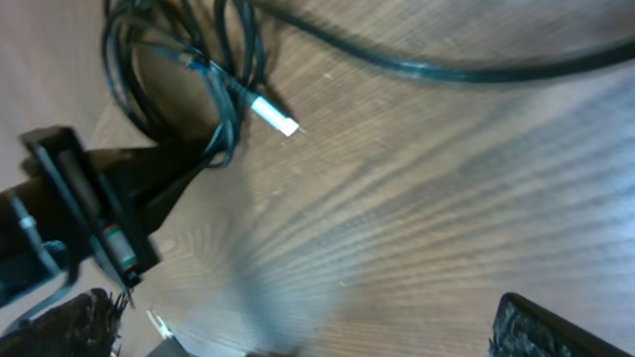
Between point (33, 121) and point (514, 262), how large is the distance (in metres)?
0.76

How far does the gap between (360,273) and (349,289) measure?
0.03 m

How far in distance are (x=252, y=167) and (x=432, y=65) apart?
0.520 feet

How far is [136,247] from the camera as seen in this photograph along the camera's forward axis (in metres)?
0.22

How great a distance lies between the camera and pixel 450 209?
0.18m

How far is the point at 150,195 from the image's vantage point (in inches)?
9.03

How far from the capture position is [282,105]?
0.22 meters

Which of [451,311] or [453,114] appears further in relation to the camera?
[451,311]

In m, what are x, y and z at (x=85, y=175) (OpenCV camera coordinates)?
(-0.125, -0.002, 0.201)

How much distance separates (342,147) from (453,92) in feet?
0.23

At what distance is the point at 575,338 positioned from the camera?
2.79 inches

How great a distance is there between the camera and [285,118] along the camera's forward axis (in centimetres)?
22.2

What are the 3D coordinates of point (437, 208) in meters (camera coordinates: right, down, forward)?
(0.059, 0.015, 0.189)

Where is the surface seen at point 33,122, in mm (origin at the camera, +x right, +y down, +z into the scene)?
(-496, -97, 648)

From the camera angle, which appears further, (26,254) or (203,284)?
(203,284)

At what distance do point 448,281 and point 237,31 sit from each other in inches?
7.14

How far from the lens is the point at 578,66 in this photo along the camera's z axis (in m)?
0.12

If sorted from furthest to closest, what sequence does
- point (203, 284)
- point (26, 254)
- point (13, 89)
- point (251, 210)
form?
point (13, 89)
point (203, 284)
point (251, 210)
point (26, 254)

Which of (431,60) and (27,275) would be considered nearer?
(431,60)

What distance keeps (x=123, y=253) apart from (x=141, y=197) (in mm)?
33

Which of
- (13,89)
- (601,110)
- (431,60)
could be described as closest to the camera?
(601,110)

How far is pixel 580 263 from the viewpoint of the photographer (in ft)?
0.52

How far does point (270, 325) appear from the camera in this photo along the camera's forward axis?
1.414ft
